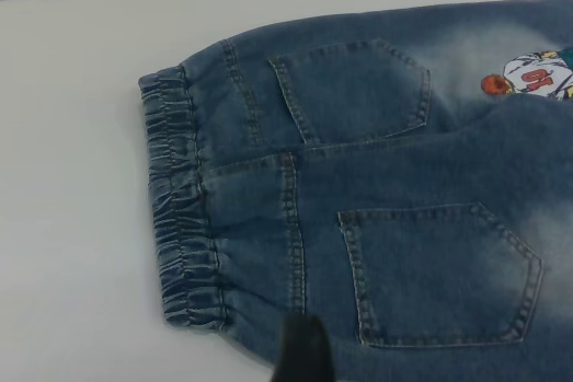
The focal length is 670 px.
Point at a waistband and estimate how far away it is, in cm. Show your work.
Position in the image: (186, 253)
Endpoints: (152, 203), (205, 196)
Size in pixels = sqrt((205 - 152)**2 + (203 - 196)**2) = 53 px
True size ~ 4.1 cm
Distance = focal length * true size / size in pixels = 670 * 4.1 / 53 = 51.8 cm
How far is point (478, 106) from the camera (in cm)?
58.7
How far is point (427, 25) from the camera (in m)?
0.65
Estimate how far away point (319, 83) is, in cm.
60.6
